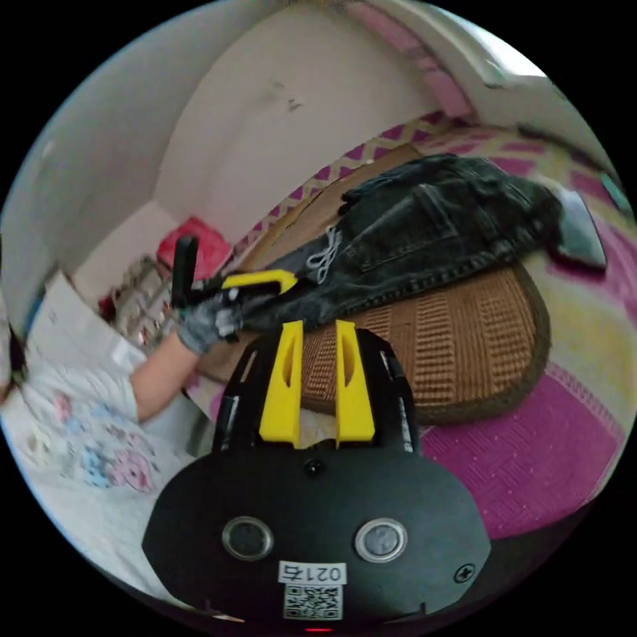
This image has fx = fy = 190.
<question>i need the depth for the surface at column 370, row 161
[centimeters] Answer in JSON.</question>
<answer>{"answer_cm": 136.9}</answer>
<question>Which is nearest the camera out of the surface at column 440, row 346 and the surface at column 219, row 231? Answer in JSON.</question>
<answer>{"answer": "surface at column 440, row 346"}</answer>
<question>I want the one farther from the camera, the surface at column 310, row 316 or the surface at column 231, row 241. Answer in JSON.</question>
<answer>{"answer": "surface at column 231, row 241"}</answer>
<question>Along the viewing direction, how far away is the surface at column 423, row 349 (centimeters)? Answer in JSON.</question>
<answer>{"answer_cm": 21.5}</answer>
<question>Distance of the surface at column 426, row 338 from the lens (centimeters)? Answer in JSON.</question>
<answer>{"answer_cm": 22.0}</answer>
